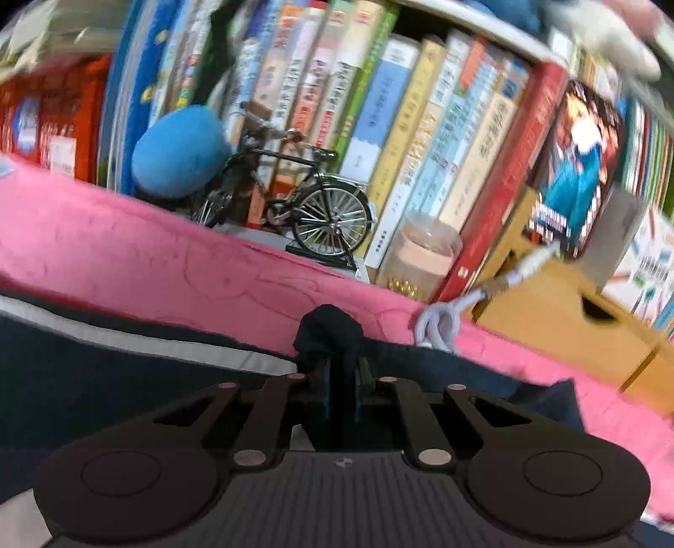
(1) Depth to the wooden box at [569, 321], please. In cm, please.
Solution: 21.2
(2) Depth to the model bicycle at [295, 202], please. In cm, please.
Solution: 24.3
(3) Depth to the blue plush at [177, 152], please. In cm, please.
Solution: 19.2
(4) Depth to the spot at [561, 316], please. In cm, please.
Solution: 21.1
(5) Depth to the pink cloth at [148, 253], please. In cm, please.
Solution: 16.7
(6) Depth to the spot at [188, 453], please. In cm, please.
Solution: 5.3
